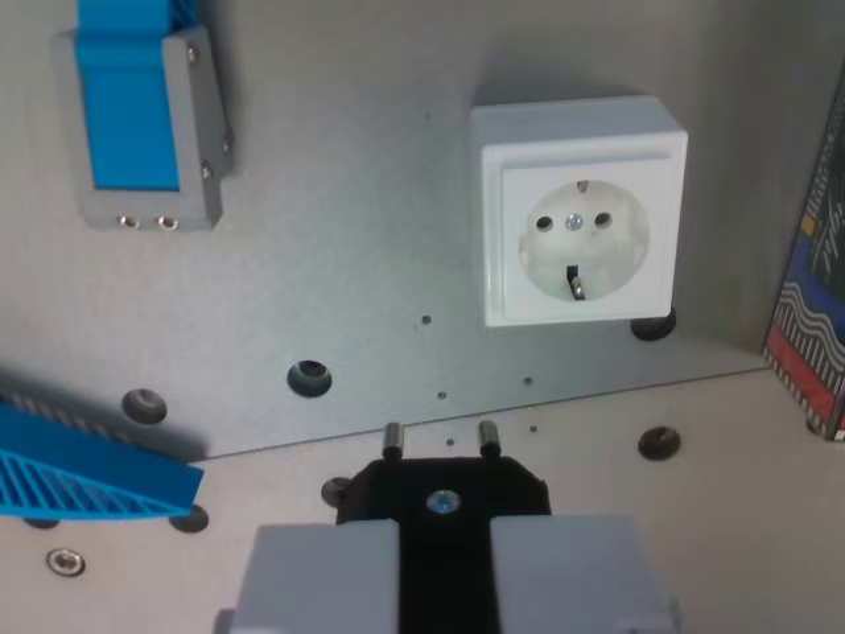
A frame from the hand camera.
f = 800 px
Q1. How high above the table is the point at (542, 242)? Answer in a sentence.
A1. It's 0.034 meters up.

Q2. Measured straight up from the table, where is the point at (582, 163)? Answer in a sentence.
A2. It's 0.051 meters up.

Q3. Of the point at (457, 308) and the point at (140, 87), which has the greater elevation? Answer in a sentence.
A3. The point at (140, 87) is higher.

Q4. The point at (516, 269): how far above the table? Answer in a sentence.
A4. Its height is 0.051 meters.

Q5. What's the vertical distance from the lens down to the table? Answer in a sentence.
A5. The camera is at 0.281 meters.

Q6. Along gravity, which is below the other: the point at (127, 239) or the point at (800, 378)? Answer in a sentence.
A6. The point at (127, 239) is lower.

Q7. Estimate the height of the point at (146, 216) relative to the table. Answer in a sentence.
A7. It's 0.039 meters up.

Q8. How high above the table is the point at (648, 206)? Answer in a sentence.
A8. Its height is 0.052 meters.

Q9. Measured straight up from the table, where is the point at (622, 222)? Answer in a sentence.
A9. Its height is 0.037 meters.

